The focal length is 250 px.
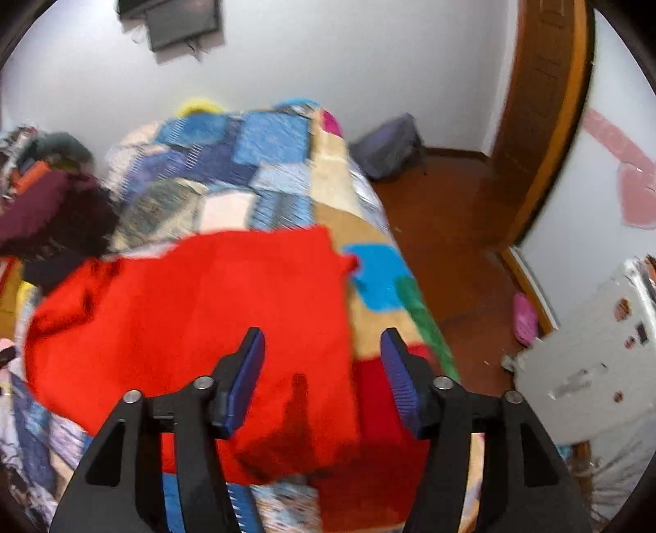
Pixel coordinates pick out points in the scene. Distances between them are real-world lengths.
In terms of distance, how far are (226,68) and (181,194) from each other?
1.13m

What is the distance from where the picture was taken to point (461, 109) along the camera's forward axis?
1256 mm

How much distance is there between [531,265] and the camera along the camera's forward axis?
0.78 metres

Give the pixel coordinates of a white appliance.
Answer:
(594, 349)

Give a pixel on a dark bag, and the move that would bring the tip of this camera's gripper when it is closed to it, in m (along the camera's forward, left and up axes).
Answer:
[390, 148], offset (1.066, -0.377, 0.691)

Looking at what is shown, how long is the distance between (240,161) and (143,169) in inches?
10.79

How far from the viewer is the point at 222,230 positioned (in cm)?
30.4

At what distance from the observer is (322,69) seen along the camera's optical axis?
3.409 ft

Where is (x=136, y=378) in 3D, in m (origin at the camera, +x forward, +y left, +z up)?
(0.165, 0.163, -0.096)

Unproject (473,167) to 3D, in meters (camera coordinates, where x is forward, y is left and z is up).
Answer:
(1.516, -1.155, 0.770)

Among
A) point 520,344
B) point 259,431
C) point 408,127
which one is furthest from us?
point 408,127

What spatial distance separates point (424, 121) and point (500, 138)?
0.62 meters

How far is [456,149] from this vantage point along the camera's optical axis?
60.04 inches

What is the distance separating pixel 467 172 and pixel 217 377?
6.239 feet

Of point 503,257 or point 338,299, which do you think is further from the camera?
point 503,257

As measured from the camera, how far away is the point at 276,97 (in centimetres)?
114.2

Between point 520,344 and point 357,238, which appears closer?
point 357,238

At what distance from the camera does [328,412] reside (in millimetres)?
144

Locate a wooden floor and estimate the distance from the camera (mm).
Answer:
(451, 245), 1022 mm

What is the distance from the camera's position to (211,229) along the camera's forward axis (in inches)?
12.22
